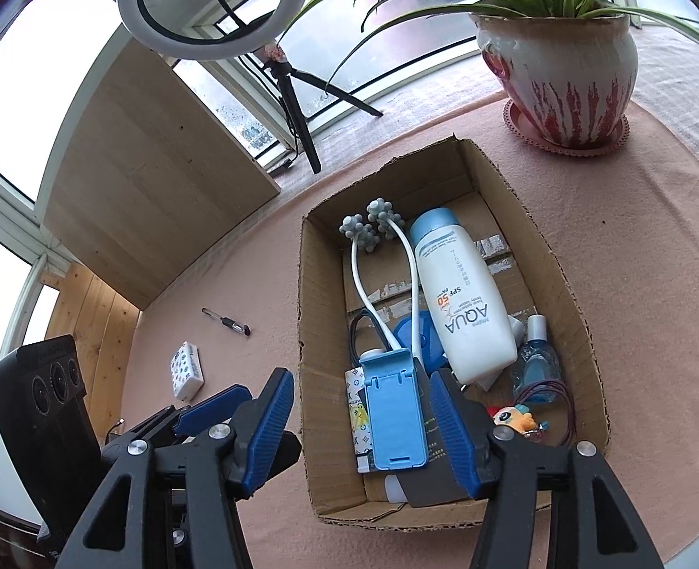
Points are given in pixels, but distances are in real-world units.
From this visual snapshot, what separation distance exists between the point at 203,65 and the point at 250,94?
0.372 ft

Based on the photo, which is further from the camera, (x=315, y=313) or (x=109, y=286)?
(x=109, y=286)

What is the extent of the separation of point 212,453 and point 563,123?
31.6 centimetres

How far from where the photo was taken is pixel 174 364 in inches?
14.78

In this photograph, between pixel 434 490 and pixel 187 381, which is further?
pixel 187 381

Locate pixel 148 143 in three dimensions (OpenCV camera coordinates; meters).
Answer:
(-0.345, -0.245, 0.378)

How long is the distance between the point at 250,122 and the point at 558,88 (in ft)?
1.746

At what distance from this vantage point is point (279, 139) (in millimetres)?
513

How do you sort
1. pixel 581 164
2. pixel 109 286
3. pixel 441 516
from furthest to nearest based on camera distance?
pixel 109 286 > pixel 581 164 > pixel 441 516

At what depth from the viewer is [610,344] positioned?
5.41 inches

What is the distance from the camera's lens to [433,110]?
0.362 meters

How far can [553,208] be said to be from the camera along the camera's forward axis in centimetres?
20.3

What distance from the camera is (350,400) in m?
0.210

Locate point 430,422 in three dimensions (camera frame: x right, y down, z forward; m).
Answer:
(0.049, 0.084, 0.161)

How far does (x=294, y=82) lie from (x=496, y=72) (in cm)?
39.3

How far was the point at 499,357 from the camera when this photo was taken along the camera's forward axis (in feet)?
0.440

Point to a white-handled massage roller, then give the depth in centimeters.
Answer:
(380, 211), 24.1 centimeters

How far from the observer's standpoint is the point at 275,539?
0.196 m

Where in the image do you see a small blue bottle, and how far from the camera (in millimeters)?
(534, 360), 148 millimeters
